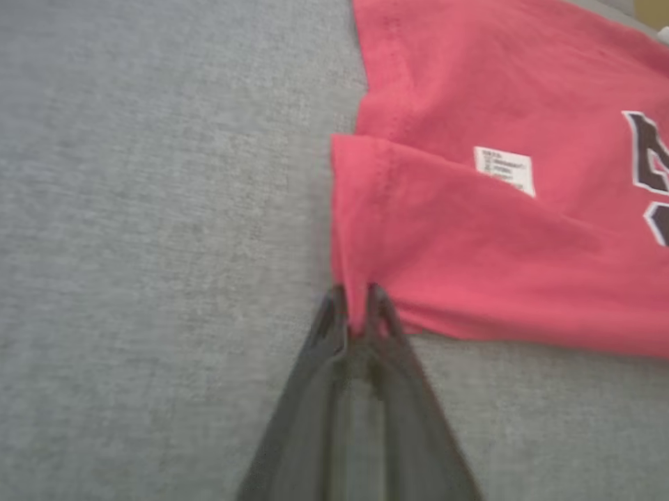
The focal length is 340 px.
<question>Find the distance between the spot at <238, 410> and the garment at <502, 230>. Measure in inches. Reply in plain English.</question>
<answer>It's about 3.9 inches.</answer>
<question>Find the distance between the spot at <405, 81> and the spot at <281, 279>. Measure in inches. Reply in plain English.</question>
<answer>It's about 3.6 inches.</answer>
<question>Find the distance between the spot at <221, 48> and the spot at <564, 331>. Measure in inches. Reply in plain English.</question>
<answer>It's about 6.1 inches.</answer>
